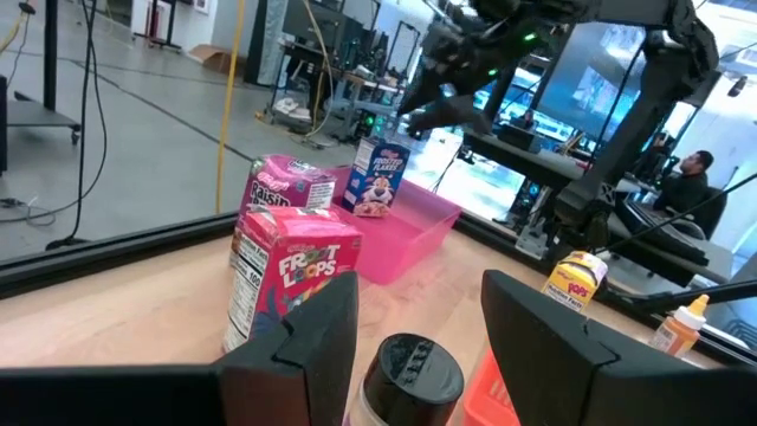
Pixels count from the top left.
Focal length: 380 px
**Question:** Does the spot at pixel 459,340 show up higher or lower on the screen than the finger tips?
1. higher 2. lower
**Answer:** 2. lower

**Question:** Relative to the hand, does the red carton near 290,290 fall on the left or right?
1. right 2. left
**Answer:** 2. left

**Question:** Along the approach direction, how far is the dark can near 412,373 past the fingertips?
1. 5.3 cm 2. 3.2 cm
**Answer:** 2. 3.2 cm

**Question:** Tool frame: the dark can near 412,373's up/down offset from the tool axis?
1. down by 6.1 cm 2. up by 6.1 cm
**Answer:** 1. down by 6.1 cm

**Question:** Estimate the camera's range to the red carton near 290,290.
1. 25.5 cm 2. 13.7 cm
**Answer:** 1. 25.5 cm

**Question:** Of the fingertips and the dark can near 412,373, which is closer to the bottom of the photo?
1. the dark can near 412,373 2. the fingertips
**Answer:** 1. the dark can near 412,373

